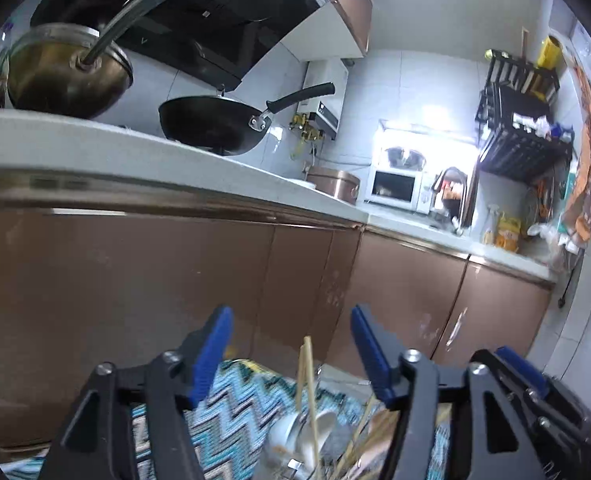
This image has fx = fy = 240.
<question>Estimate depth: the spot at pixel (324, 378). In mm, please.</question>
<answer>I'd say 1024 millimetres.</answer>
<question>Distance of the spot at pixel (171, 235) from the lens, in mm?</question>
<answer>The camera is 258 millimetres from the spot at pixel (171, 235).</answer>
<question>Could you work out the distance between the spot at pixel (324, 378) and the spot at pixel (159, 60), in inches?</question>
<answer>About 58.5 inches.</answer>
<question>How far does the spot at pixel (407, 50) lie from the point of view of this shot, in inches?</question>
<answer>About 50.2 inches.</answer>
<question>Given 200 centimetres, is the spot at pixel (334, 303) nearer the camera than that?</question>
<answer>Yes.</answer>
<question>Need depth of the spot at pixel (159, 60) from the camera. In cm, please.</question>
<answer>Estimated at 55.7 centimetres.</answer>
